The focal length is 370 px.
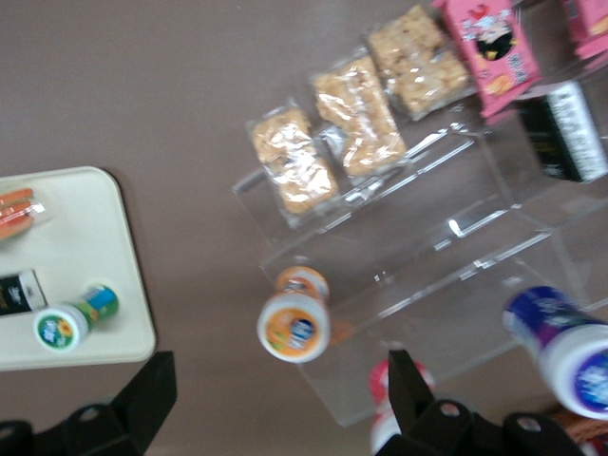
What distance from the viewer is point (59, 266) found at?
0.488 metres

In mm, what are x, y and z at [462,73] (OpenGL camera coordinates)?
(142, 144, -336)

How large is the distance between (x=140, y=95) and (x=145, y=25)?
77 millimetres

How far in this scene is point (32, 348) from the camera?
522 millimetres

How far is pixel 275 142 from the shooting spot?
37.6 cm

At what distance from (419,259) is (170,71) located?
36.5cm

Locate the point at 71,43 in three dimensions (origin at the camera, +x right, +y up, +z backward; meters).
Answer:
(-0.275, 0.216, -0.421)

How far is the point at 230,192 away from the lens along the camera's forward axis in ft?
1.456

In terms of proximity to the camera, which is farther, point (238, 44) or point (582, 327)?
point (238, 44)

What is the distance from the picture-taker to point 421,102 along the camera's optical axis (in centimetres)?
34.8

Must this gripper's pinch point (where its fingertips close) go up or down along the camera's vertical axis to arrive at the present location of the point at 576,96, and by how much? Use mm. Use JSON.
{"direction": "up", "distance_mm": 147}

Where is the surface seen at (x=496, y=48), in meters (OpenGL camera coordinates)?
(0.167, 0.160, -0.322)

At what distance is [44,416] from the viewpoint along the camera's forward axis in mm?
553

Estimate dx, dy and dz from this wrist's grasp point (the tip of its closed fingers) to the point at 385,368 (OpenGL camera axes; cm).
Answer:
(7.4, -6.2, -14.7)

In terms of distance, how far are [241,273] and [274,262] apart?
0.045 meters

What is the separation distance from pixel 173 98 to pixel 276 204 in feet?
0.566

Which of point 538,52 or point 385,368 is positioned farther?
point 538,52

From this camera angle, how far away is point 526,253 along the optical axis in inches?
16.79

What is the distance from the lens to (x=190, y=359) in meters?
0.505

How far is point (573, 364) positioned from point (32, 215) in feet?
1.917

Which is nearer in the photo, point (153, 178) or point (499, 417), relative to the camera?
point (153, 178)

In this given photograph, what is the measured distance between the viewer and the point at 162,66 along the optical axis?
1.369 feet

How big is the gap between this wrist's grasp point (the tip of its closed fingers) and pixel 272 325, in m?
0.137

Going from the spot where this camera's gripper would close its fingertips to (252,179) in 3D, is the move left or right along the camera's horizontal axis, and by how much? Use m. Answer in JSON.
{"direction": "left", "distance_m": 0.057}

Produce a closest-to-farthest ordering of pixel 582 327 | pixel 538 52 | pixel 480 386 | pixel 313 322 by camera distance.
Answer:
pixel 582 327 < pixel 313 322 < pixel 538 52 < pixel 480 386

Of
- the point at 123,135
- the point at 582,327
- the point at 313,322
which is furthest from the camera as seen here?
the point at 123,135

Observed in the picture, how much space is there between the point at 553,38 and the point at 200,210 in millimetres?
429
